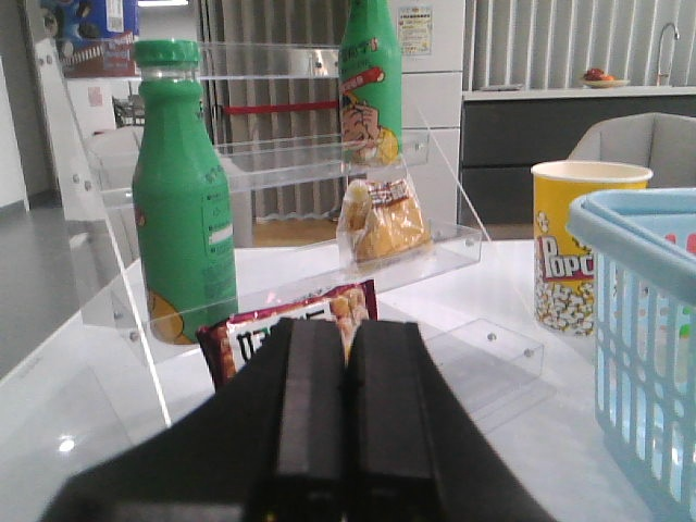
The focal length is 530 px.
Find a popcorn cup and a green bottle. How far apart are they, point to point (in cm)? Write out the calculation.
Popcorn cup: pixel (563, 265), depth ≈ 57.8 cm
Green bottle: pixel (179, 179), depth ≈ 35.7 cm
Gap in the image plane ≈ 35.2 cm
Depth gap = 57.8 − 35.7 = 22.1 cm
Straight-line distance = √(gap in the image plane² + depth gap²) = √(35.2² + 22.1²) = 41.6 cm
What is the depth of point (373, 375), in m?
0.093
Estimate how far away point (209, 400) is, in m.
0.084
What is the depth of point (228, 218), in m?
0.388
